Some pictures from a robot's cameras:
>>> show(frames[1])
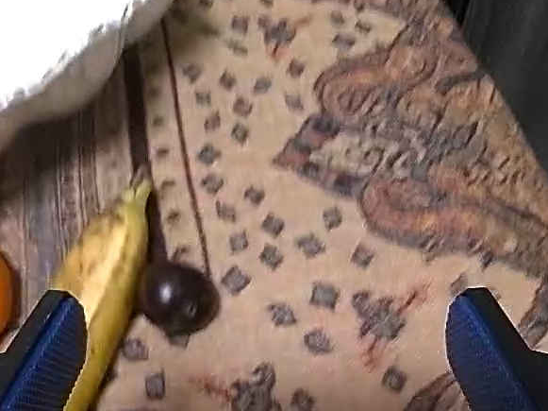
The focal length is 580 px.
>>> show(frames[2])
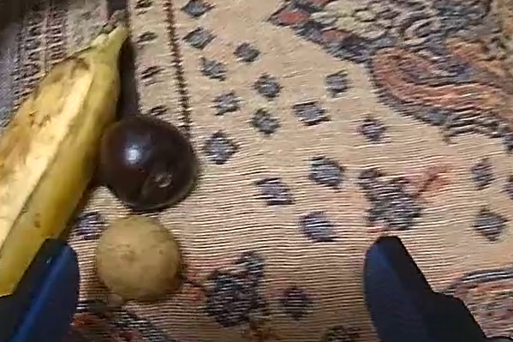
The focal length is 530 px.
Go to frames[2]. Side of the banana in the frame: left.
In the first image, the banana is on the left.
